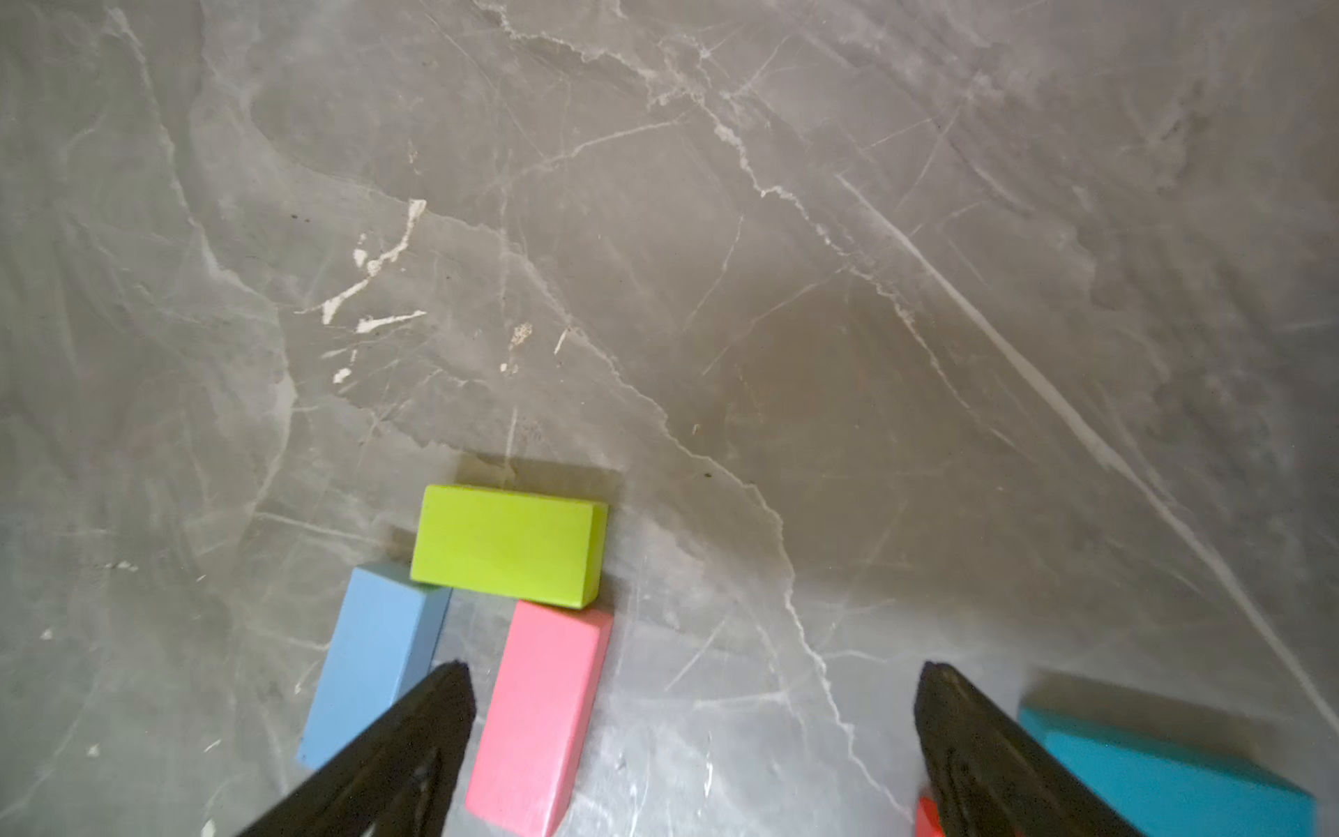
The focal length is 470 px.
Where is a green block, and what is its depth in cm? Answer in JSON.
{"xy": [513, 545], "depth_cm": 15.1}
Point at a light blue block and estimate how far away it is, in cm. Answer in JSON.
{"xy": [392, 612], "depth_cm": 15.4}
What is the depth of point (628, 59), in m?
0.182
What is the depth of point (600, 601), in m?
0.158
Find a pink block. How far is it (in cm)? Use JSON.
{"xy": [518, 794], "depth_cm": 14.2}
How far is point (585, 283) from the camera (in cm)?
17.3
